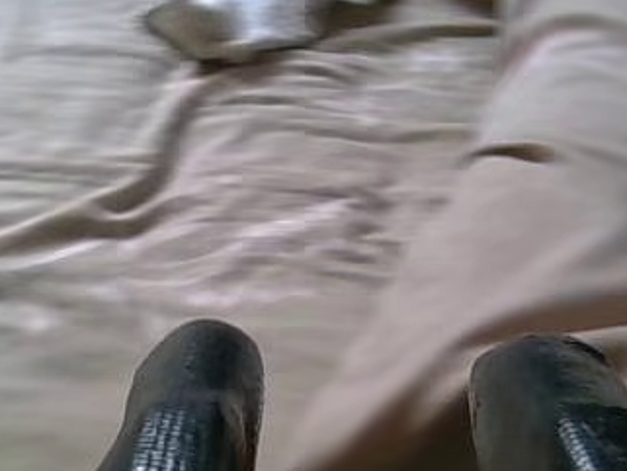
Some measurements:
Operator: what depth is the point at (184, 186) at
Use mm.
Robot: 496 mm
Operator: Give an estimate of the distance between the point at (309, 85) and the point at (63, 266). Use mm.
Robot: 249 mm
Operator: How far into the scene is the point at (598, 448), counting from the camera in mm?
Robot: 67 mm
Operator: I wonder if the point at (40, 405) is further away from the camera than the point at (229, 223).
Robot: No
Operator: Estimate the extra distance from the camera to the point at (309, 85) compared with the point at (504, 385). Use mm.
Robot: 507 mm
